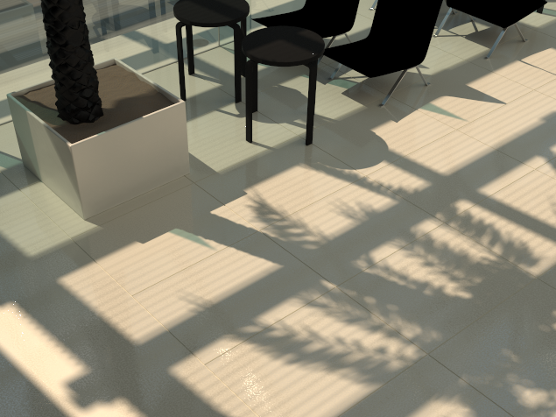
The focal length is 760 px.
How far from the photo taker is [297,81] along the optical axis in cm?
765

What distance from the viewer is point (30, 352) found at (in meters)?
4.68

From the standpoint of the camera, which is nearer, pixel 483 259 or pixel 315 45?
pixel 483 259

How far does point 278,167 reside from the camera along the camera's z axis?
6.43 meters

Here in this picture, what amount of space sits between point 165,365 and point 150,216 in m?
1.56

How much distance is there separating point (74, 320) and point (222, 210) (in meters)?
1.53

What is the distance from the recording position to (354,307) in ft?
16.6

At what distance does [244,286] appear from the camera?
5230mm

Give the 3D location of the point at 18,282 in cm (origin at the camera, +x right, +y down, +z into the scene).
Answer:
(-180, 51, 521)

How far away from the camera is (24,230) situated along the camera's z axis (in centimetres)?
568

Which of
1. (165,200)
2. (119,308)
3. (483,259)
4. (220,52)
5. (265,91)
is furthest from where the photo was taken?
(220,52)

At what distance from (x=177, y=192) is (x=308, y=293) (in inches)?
61.0

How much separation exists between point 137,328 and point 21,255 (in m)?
1.20

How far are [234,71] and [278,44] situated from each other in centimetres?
140

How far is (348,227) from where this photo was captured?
579 centimetres

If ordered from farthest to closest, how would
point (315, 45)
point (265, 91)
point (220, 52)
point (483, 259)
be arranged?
1. point (220, 52)
2. point (265, 91)
3. point (315, 45)
4. point (483, 259)

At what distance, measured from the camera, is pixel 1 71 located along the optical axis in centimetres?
671

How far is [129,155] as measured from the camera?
5.81 meters

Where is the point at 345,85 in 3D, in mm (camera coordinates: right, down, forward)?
(641, -1162, 7608)

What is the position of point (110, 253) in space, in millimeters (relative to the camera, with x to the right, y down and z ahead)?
(-1211, 326, 5483)

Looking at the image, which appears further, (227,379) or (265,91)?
(265,91)

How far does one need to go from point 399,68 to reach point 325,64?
973mm
